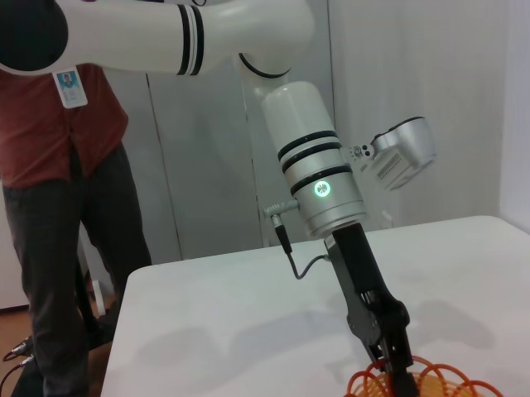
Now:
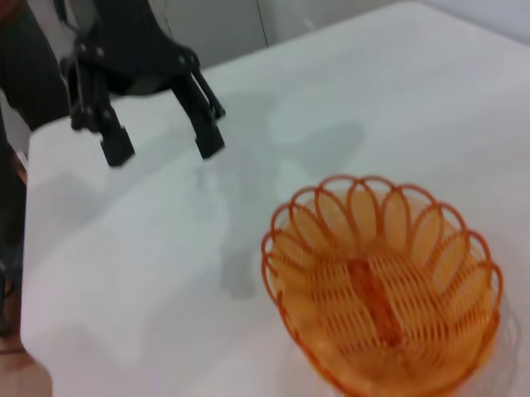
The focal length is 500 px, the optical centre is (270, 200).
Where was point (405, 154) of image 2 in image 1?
[482, 366]
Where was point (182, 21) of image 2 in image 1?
[270, 194]
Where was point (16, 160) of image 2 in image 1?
[91, 286]
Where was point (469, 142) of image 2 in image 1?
out of view
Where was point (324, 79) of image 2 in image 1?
[404, 275]
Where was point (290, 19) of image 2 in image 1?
[369, 210]
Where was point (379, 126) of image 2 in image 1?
[457, 331]
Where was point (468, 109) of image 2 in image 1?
out of view
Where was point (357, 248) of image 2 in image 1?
out of view
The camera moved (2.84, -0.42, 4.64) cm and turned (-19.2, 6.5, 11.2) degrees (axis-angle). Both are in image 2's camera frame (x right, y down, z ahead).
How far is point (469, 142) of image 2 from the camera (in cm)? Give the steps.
Same point in image 1: out of view, so can't triangulate
Depth by eye ≈ 49.0 cm
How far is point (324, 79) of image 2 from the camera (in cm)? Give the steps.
Same point in image 1: (404, 275)
Lens distortion: small
With the camera's turn undone = (404, 275) rotated by (19.2, -6.5, -11.2) degrees = (341, 85)
Shift in x = 341 − 324 = 17 px
Pixels from centre = 341 − 270 = 71 px
Depth = (focal length × move right − pixels from centre × move ahead) / shift = (500 × 2.84 − 71 × 4.64) / 17 = (1420 − 329.44) / 17 = 1090.56 / 17 = 64.2 cm
